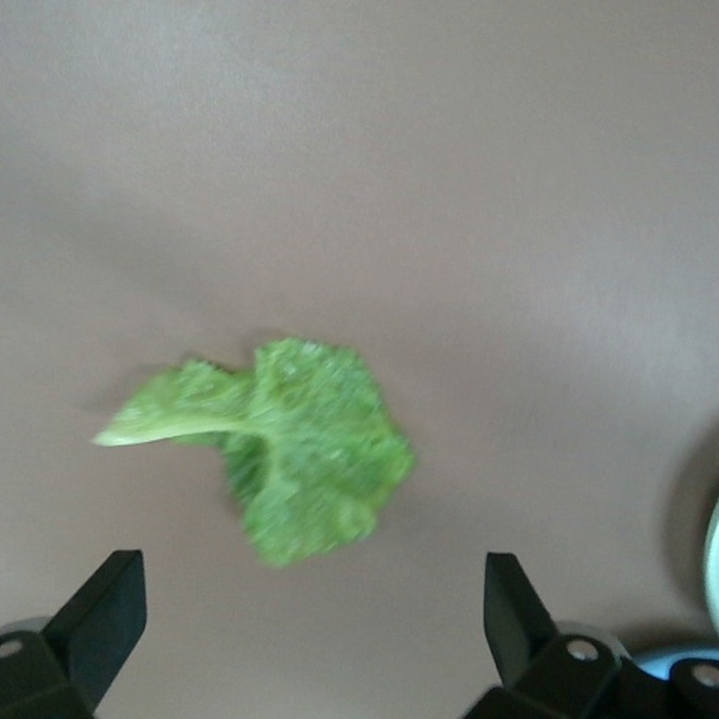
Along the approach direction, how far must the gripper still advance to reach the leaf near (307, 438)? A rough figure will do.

16 cm.

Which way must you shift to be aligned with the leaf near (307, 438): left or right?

Left.

